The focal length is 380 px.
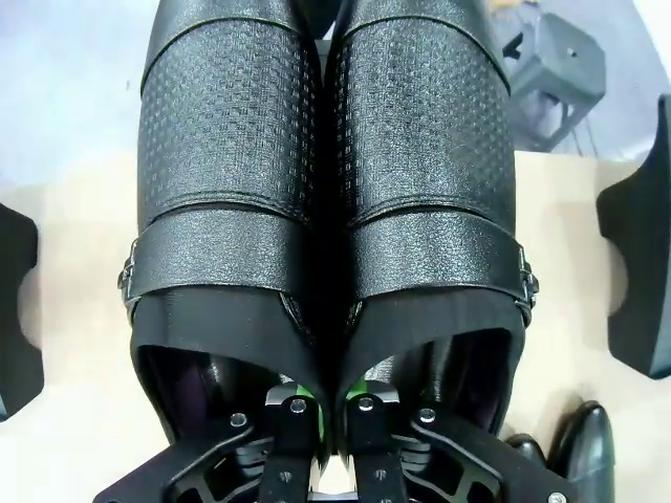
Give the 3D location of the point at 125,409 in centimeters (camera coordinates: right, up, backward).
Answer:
(-18.1, -13.1, -27.7)

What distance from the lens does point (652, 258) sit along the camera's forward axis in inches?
9.67

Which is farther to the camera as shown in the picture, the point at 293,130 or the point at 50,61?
the point at 50,61

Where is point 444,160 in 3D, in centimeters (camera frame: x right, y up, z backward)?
(3.3, 2.9, -10.7)

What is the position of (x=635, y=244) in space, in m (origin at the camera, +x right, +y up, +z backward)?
(0.275, 0.012, -0.267)

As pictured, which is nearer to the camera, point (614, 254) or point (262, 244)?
point (262, 244)

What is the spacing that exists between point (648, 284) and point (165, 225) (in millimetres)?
359

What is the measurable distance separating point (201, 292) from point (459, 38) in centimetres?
11.7

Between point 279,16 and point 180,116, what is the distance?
51 mm

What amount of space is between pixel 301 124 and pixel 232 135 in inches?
0.93

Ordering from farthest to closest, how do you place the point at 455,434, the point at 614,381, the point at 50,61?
the point at 50,61 > the point at 614,381 > the point at 455,434

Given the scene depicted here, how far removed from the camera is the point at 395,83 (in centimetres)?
11.1

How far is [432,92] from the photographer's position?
109 mm

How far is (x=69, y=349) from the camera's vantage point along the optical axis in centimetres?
28.0

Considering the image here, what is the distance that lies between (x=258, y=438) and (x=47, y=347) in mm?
308

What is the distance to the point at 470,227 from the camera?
0.103m

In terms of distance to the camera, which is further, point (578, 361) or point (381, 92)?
point (578, 361)

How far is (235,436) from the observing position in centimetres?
9.4

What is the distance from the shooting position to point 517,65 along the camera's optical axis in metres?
0.968

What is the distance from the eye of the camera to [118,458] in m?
0.271

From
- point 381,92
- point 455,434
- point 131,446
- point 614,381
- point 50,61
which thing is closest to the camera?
point 455,434

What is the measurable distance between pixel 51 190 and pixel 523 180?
45.1cm

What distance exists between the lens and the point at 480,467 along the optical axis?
0.259ft
